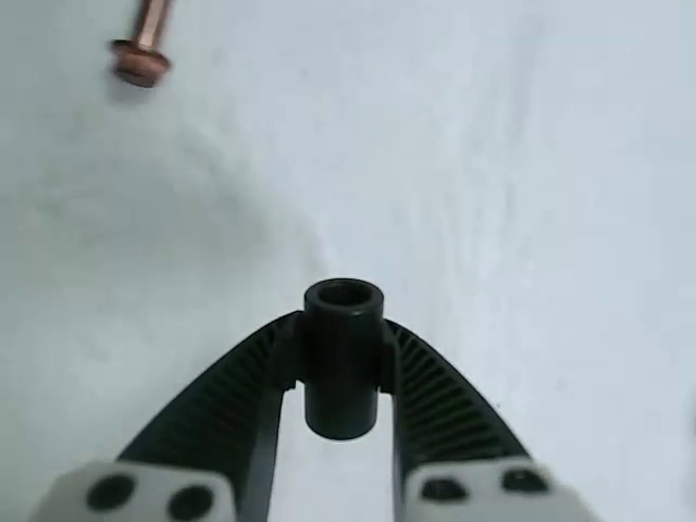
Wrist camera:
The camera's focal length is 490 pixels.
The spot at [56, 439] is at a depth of 182 millimeters.
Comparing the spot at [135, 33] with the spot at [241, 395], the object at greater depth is the spot at [135, 33].
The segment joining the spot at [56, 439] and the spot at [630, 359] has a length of 222 millimeters.
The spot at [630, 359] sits 195 millimeters from the camera.
